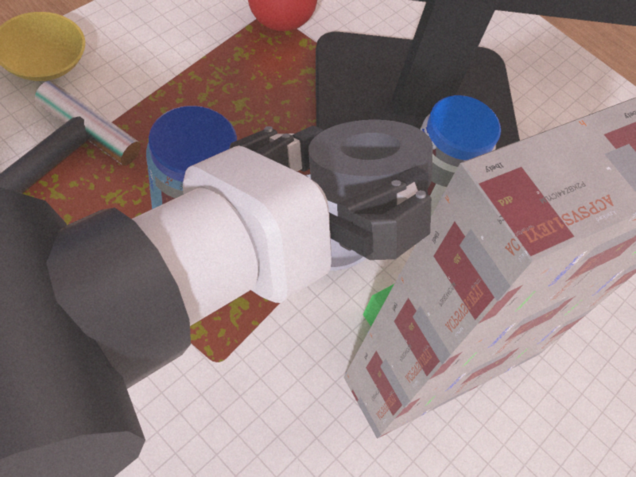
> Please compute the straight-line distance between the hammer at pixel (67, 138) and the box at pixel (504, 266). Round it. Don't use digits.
Forty-six centimetres
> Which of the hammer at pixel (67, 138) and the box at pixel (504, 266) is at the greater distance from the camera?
The hammer
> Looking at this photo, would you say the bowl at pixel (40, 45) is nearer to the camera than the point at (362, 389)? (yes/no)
No
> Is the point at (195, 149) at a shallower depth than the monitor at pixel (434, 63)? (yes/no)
Yes
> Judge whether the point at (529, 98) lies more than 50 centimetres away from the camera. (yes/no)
Yes
